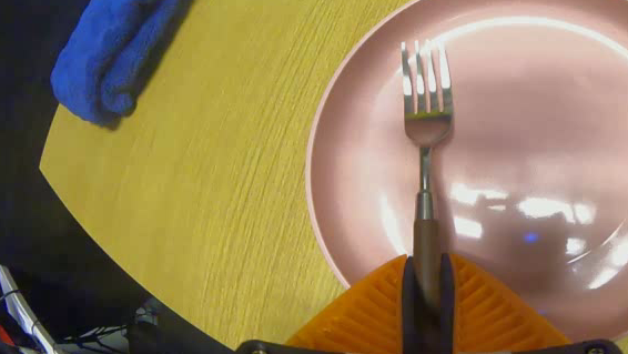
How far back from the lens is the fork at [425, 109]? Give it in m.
I'd say 0.165 m.
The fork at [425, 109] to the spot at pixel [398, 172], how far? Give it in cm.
~3.8 cm
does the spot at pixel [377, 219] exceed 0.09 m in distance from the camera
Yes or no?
Yes
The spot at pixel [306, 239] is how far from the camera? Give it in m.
Somewhere near 0.197 m.
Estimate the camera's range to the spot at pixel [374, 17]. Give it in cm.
Somewhere near 20.5 cm.
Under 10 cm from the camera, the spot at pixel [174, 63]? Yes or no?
No
